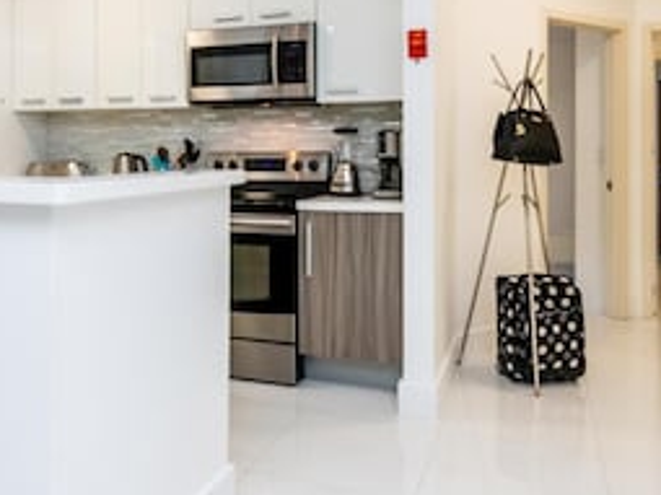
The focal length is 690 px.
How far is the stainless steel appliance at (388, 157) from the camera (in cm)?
380.3
